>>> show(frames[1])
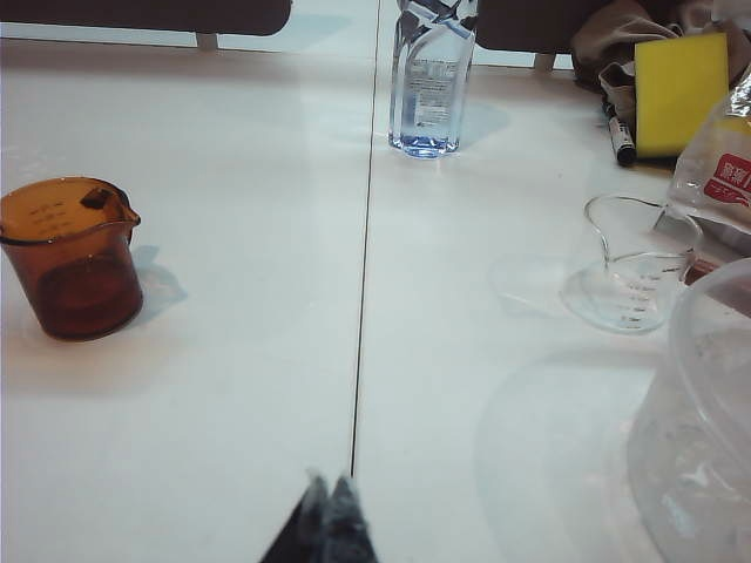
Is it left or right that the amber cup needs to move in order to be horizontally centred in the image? Right
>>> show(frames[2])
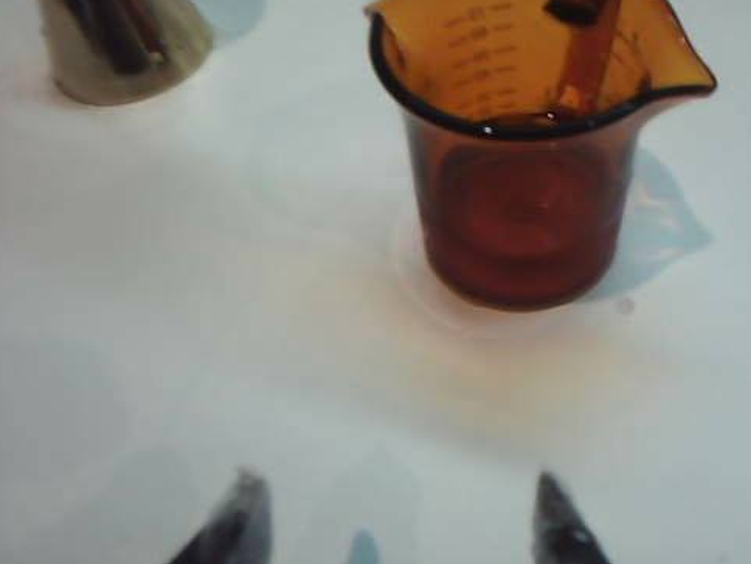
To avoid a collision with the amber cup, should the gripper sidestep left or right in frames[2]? Left
